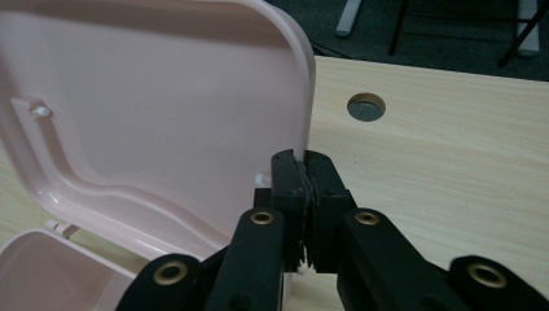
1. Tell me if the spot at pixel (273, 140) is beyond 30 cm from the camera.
no
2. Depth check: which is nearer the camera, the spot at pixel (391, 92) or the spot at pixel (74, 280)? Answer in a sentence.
The spot at pixel (74, 280) is closest.
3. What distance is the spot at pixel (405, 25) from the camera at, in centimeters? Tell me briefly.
Maybe 135.0 cm.
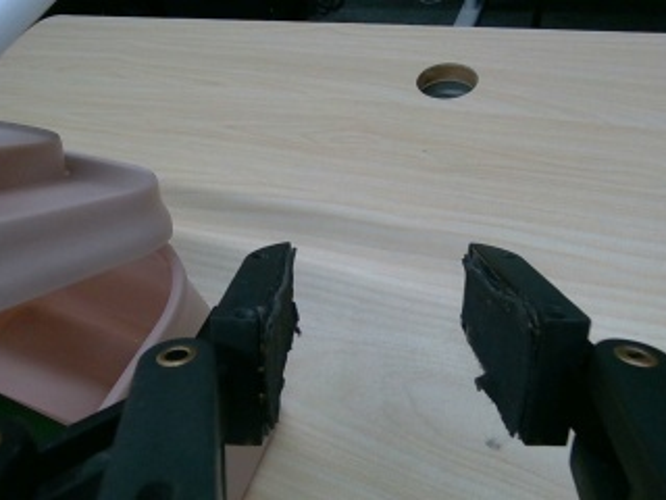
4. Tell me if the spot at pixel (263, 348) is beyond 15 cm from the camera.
no
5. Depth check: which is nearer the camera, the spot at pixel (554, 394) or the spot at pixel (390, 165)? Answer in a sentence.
The spot at pixel (554, 394) is closest.
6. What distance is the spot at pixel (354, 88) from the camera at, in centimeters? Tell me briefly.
Maybe 38.6 cm.
